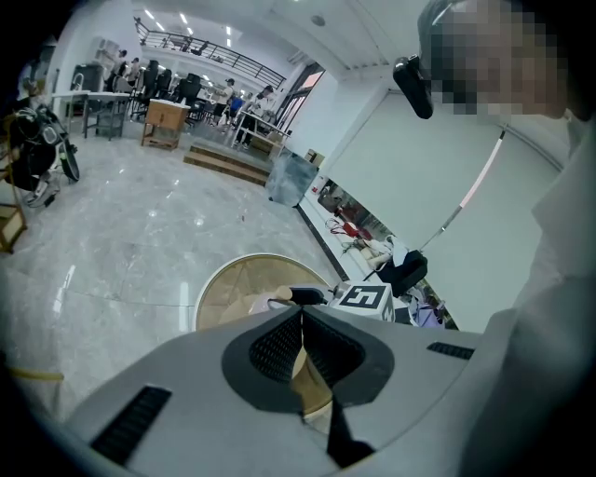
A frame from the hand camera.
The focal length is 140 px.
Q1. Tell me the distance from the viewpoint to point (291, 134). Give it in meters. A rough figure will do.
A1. 2.9 m.

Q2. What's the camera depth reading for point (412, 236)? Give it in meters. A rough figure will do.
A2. The depth is 1.2 m.

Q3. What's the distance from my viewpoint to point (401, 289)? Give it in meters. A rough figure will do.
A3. It's roughly 1.0 m from the lens.

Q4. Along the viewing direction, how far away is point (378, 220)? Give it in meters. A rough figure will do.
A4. I'd estimate 1.6 m.

